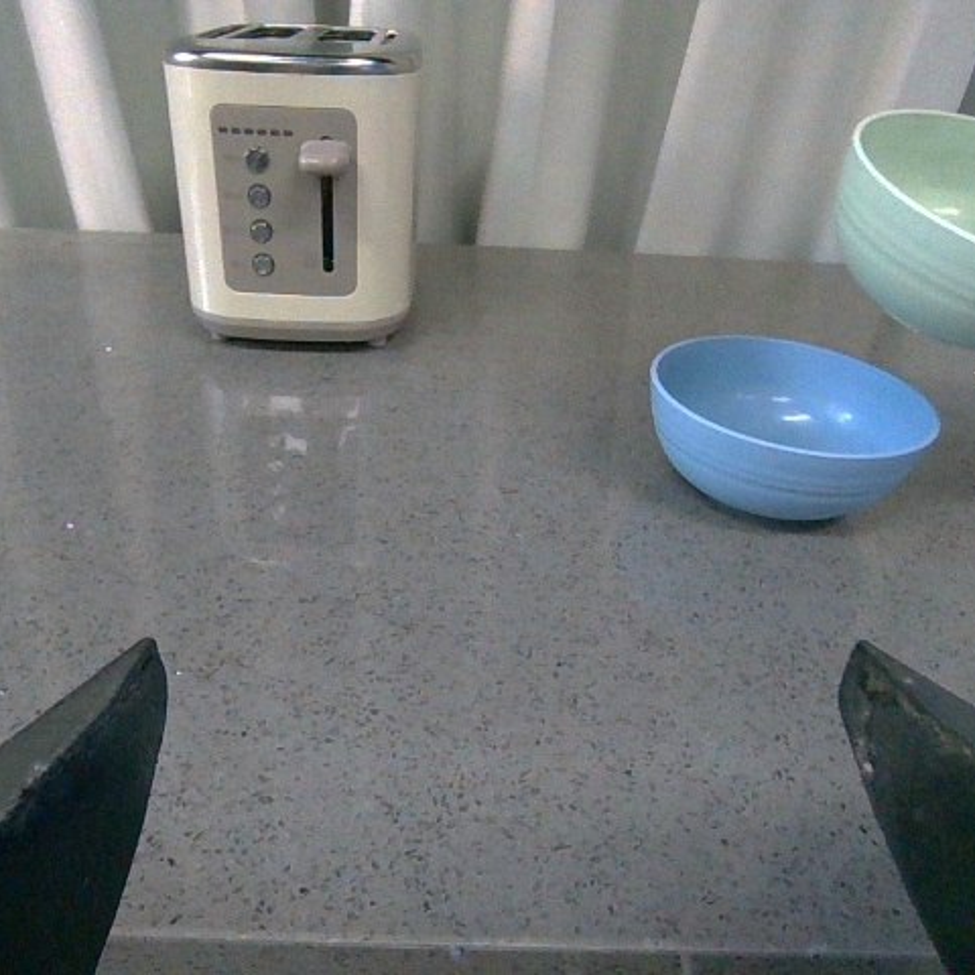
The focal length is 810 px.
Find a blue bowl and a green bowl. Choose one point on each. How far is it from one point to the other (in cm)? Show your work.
Blue bowl: pixel (793, 431), depth ≈ 44.1 cm
Green bowl: pixel (945, 198), depth ≈ 41.4 cm
Difference in the image plane ≈ 13.6 cm
Depth difference = 44.1 - 41.4 = 2.7 cm
Straight-line distance = √(difference in the image plane² + depth difference²) = √(13.6² + 2.7²) = 13.9 cm
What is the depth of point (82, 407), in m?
0.474
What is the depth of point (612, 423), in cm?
47.9
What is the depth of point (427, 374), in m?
0.530
